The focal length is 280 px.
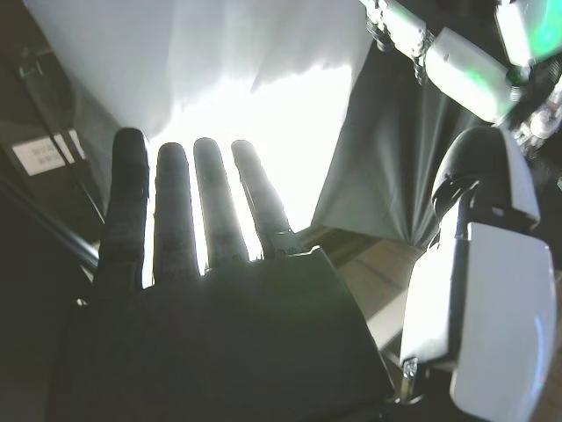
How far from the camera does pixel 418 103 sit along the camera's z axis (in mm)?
590

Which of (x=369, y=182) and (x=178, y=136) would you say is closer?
(x=178, y=136)

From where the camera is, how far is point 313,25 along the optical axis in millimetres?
420

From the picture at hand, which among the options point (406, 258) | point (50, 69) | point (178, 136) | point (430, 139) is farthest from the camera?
point (406, 258)

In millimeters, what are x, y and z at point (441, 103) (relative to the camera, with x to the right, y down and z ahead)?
(329, -241, 568)

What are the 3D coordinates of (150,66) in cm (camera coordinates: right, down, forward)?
(-16.0, -18.3, 32.6)

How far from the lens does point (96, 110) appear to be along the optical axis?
0.318m

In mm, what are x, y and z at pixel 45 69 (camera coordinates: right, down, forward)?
(-248, -155, 276)

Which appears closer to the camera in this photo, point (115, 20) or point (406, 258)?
point (115, 20)

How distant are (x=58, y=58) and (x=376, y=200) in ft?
2.256

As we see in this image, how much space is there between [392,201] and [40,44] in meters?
0.717

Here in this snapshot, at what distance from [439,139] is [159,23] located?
1.891 feet

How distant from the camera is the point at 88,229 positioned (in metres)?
0.375

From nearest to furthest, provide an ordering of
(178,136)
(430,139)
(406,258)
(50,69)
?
(50,69) → (178,136) → (430,139) → (406,258)

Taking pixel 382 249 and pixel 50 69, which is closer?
pixel 50 69

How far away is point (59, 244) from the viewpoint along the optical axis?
0.358 metres

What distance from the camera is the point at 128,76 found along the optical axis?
1.043ft

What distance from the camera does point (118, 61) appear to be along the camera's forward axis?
30.6cm

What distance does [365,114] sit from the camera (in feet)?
2.016

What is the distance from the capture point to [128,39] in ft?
0.987

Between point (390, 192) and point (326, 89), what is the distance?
1.100 ft

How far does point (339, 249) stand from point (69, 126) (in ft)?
6.321

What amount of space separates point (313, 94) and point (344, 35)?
0.106 m
